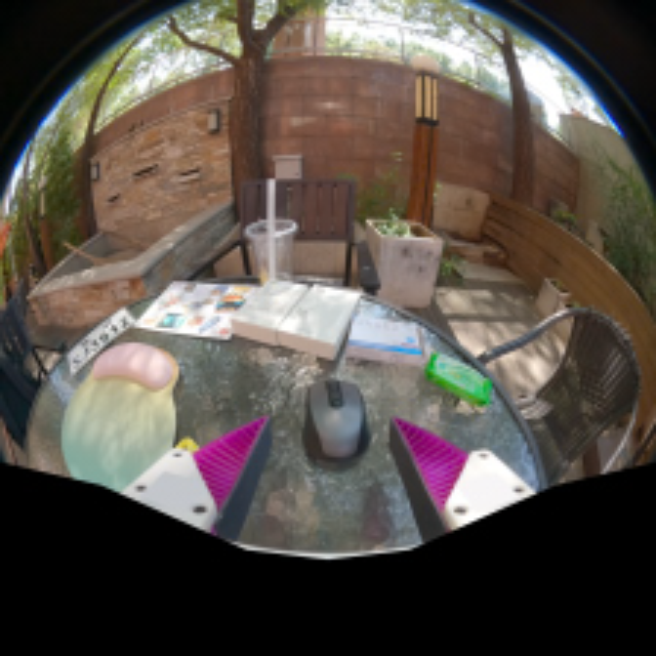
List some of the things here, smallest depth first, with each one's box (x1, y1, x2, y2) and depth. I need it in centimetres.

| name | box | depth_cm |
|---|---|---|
| black computer mouse | [302, 381, 369, 469] | 21.0 |
| green packet | [425, 351, 492, 407] | 28.6 |
| blue and white booklet | [346, 313, 428, 366] | 33.0 |
| white box | [278, 284, 360, 360] | 33.3 |
| white box | [231, 281, 310, 346] | 35.9 |
| colorful sticker sheet | [135, 281, 255, 340] | 40.2 |
| clear plastic cup | [246, 220, 299, 284] | 41.7 |
| white planter | [366, 220, 445, 308] | 155.2 |

